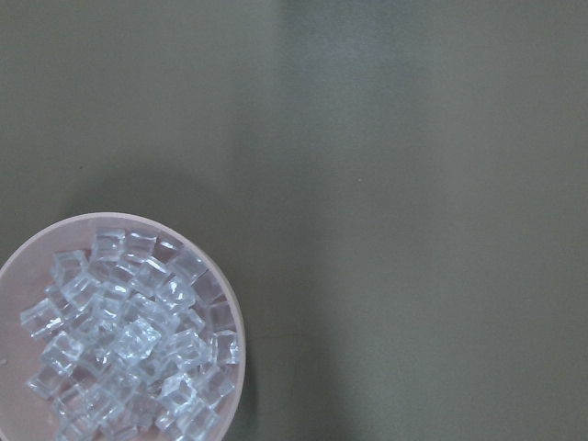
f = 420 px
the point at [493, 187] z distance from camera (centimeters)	36.0
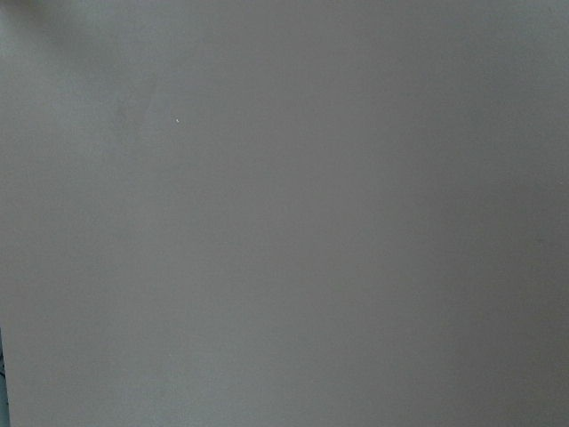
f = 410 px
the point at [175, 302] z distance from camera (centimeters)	41.6
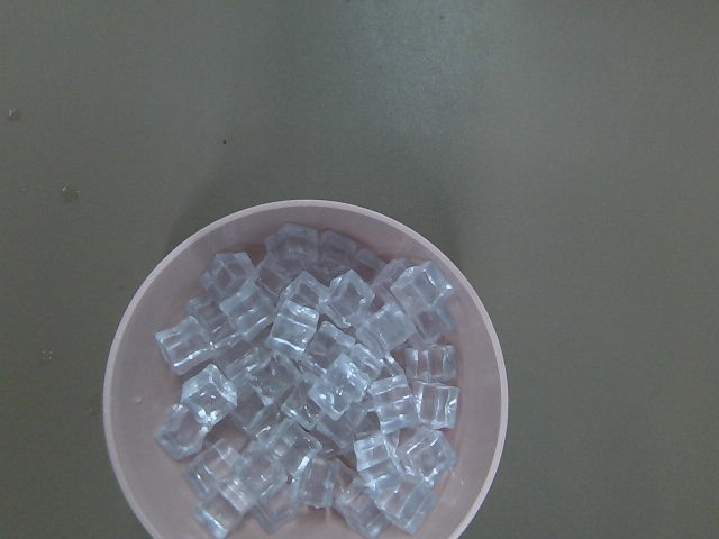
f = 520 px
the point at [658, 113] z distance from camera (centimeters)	35.6
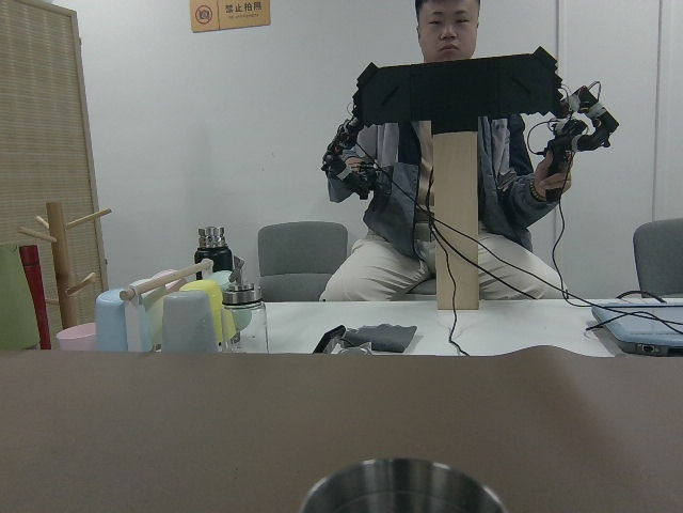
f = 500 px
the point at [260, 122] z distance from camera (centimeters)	245.4
